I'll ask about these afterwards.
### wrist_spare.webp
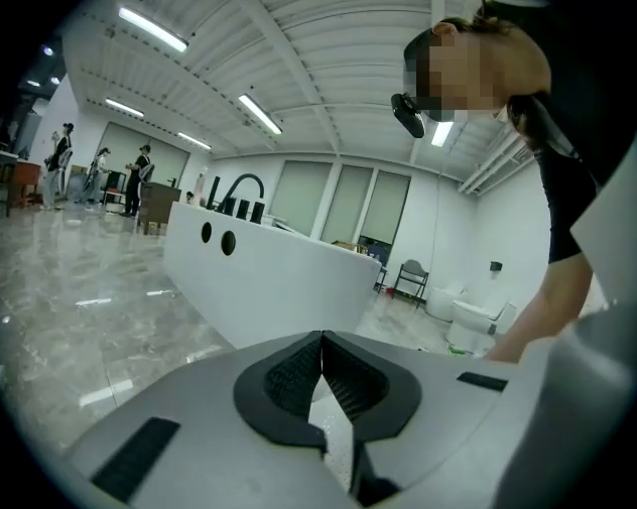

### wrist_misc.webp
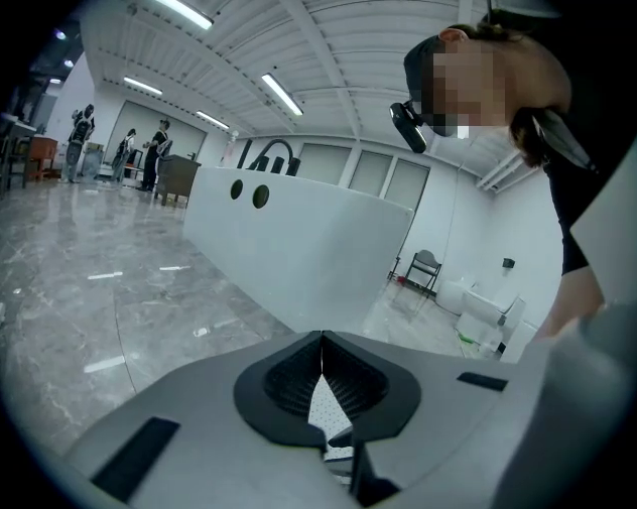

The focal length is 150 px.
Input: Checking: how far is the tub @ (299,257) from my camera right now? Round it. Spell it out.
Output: Two feet
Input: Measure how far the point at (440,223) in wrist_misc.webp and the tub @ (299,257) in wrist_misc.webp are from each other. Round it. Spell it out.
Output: Eleven feet
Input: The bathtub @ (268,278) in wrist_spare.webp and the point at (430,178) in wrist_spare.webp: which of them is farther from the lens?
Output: The point at (430,178) in wrist_spare.webp
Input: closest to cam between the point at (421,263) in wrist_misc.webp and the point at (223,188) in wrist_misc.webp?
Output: The point at (223,188) in wrist_misc.webp
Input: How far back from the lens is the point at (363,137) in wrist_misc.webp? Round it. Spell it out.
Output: Ten feet
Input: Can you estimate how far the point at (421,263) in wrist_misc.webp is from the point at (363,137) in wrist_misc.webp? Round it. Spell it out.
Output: Ten feet
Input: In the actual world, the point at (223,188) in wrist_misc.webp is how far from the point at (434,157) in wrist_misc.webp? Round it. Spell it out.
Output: Thirteen feet
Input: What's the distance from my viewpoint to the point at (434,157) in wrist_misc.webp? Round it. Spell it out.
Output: Eight feet
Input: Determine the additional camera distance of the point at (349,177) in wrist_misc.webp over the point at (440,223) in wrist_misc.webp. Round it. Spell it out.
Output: Three feet
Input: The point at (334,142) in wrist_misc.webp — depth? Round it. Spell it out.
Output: Twelve feet
